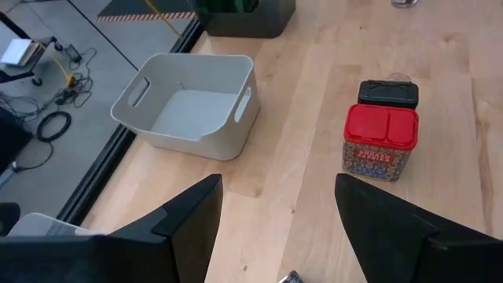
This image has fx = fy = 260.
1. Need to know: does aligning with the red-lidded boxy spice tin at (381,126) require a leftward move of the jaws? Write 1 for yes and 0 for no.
0
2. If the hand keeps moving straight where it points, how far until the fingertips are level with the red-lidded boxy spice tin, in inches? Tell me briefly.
The red-lidded boxy spice tin: 5.6 inches.
